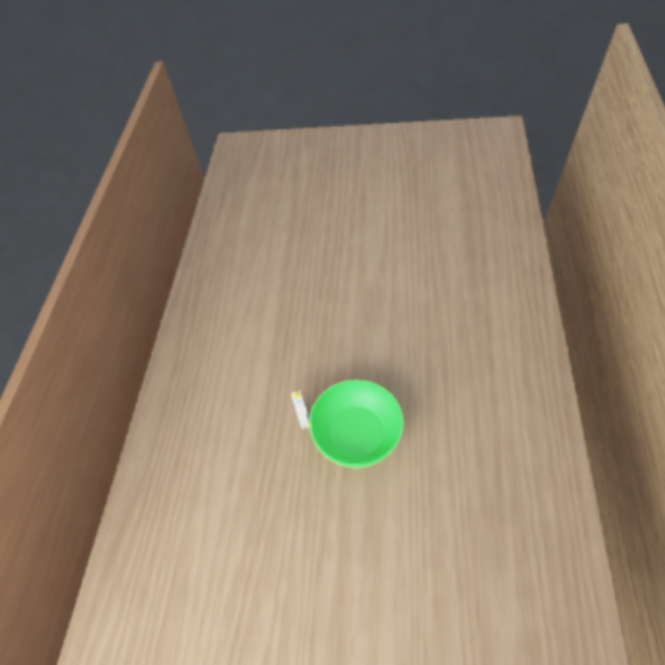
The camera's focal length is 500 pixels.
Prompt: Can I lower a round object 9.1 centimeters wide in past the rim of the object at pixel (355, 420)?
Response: Yes.

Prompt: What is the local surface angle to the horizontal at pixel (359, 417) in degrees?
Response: 0

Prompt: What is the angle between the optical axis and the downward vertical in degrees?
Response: 35

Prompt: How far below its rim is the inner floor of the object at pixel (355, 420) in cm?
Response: 4.1

